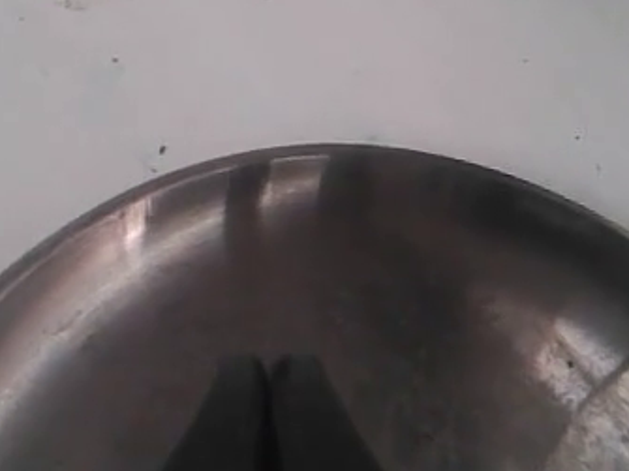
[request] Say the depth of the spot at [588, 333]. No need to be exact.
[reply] approximately 25 cm
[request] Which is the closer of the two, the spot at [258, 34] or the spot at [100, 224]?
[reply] the spot at [100, 224]
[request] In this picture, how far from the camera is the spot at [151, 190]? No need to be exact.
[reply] approximately 22 cm
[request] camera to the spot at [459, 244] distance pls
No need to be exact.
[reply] approximately 24 cm
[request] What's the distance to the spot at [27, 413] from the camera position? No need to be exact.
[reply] approximately 18 cm
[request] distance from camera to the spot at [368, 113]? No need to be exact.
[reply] approximately 26 cm
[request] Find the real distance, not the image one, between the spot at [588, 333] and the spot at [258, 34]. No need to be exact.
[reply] approximately 12 cm
